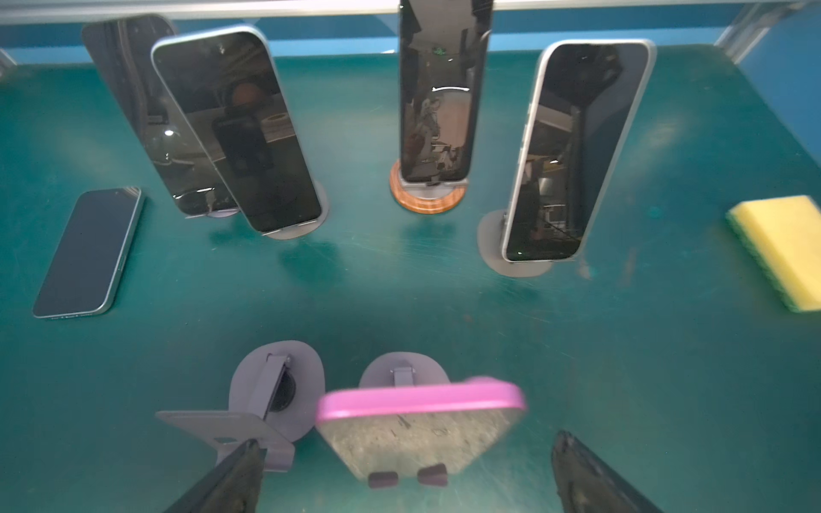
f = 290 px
Against the silver-framed phone at pixel (x=562, y=120), in depth from the camera, the round wood-rimmed phone stand at pixel (x=426, y=200) is farther.
the depth move for the silver-framed phone at pixel (x=562, y=120) to reach the pink phone at pixel (x=457, y=421), relative to the camera, is closer
The horizontal direction the round wood-rimmed phone stand at pixel (x=426, y=200) must move in the image to reach the silver-framed phone at pixel (x=562, y=120) is right.
Looking at the image, the round wood-rimmed phone stand at pixel (x=426, y=200) is positioned relative to the pink phone at pixel (x=457, y=421) in this vertical direction: up.
